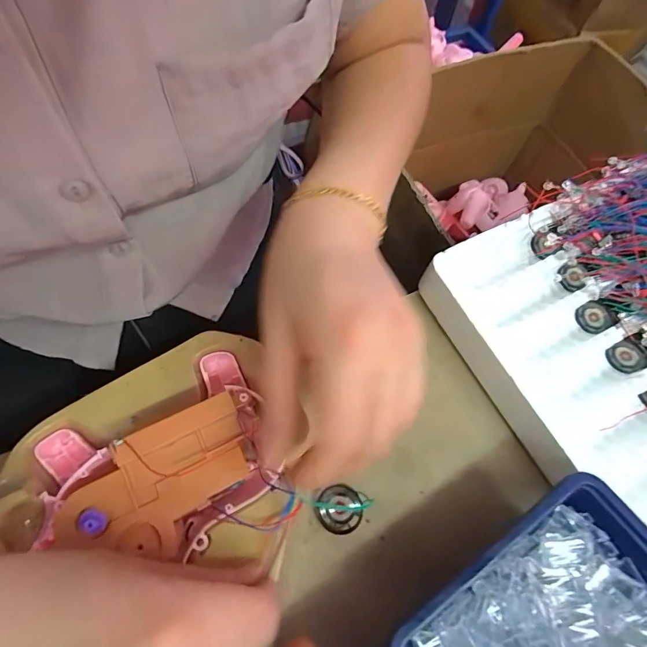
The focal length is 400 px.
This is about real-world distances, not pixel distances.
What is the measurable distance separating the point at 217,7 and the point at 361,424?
0.589ft

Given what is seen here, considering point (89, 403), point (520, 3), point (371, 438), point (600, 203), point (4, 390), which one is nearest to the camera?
point (371, 438)

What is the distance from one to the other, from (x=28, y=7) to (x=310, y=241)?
0.128m

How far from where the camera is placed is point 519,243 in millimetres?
316

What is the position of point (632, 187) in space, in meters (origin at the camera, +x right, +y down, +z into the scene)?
(0.235, -0.103, 0.301)

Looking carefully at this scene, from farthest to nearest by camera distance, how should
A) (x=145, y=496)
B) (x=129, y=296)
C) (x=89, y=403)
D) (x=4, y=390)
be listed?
(x=4, y=390)
(x=129, y=296)
(x=89, y=403)
(x=145, y=496)

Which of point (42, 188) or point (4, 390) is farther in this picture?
point (4, 390)

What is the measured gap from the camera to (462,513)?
254 mm

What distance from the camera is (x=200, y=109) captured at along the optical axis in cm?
18.6

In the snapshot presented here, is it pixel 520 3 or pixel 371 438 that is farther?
pixel 520 3

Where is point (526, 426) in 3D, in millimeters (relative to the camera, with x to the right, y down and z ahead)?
(129, 65, 253)

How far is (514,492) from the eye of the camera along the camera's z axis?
0.257 metres

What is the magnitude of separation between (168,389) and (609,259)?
1.025ft

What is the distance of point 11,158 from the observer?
0.158 meters

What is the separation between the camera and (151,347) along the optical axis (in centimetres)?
31.2

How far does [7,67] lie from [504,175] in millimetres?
888

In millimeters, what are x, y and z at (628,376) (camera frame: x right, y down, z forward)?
(210, 36, 273)

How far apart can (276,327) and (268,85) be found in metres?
0.123

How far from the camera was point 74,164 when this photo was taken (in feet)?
0.544

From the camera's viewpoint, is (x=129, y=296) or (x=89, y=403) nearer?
(x=89, y=403)

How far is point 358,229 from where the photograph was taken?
0.196 metres

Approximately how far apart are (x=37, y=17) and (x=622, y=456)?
16.63 inches

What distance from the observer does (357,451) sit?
149mm
